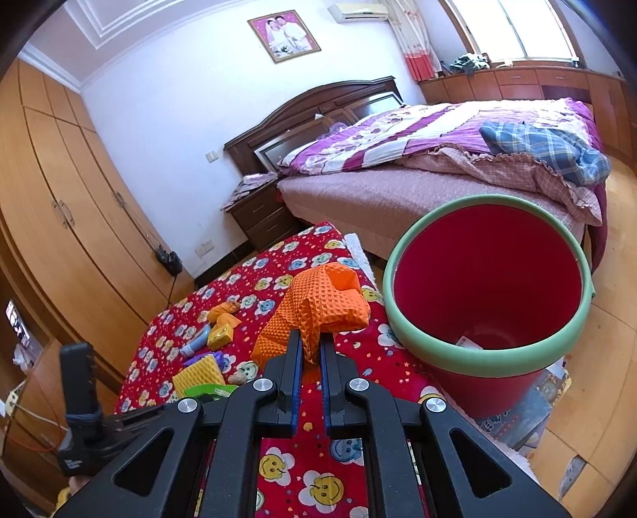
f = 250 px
The spot at pixel (164,314) from the spot at pixel (294,218), distance (feet)? Digits only. -> 4.9
In this picture, how far from the camera is the spot at pixel (218,233) (feet)? Digits only. -> 6.9
Measure the straight-line distance from the spot at pixel (116,199) to the spot at pixel (345,95). Use feet. Digits only. -> 7.6
Taking 1.3 ft as the threshold, is the spot at pixel (389,149) beyond it from the camera? Answer yes or no. -> Yes
Looking at this photo, what's the depth of the spot at pixel (420,304) (feet)? Digits only. -> 1.1
How much distance lies between the spot at pixel (218,233) and the spot at pixel (420,304), point to point (feet)? Digits only. -> 6.8
